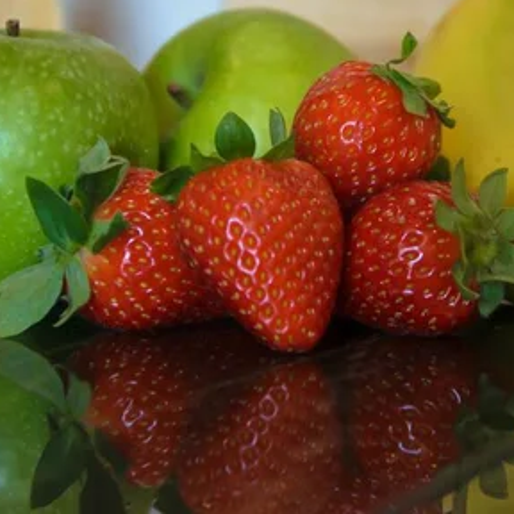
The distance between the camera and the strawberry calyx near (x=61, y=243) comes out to 40.0 centimeters.
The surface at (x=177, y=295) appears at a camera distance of 41.4 centimeters.
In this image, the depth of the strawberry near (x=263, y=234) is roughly 38.1 centimeters.
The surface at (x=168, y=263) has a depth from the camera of 40.7 centimeters.
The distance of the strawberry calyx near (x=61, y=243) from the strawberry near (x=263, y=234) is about 5.4 centimeters.
